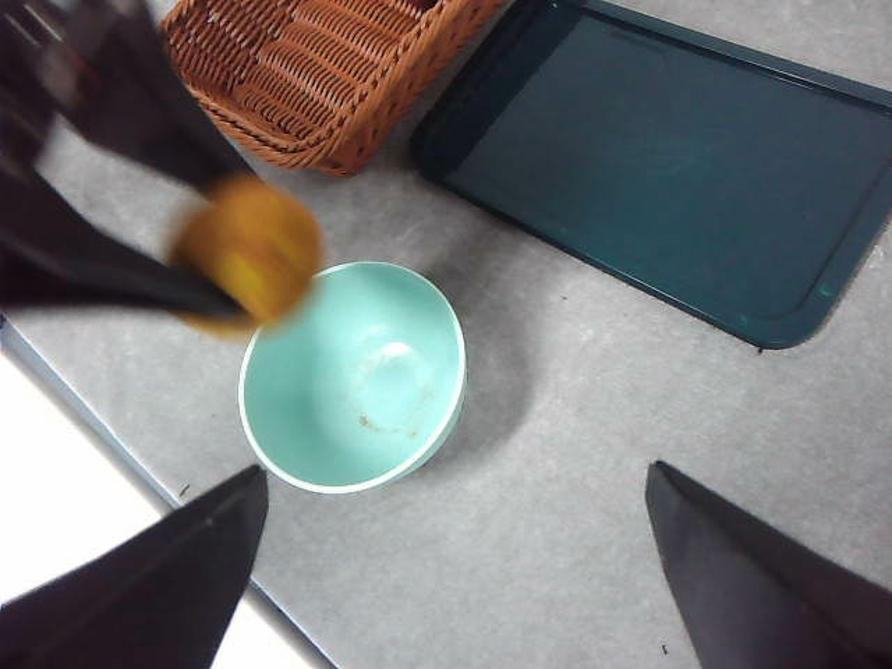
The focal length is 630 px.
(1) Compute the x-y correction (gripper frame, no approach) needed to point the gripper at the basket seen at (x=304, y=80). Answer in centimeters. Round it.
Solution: left by 11 centimeters; up by 8 centimeters
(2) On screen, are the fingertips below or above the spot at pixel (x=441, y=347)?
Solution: below
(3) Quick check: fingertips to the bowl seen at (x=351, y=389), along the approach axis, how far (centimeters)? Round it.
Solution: 22 centimeters
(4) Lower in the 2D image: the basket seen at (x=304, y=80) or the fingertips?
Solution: the fingertips
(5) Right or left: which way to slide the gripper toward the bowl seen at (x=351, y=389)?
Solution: left
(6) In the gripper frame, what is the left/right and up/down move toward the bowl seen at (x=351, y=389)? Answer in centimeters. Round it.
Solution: left by 6 centimeters; down by 9 centimeters
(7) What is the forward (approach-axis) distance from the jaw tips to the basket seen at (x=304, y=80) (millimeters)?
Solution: 387 millimeters
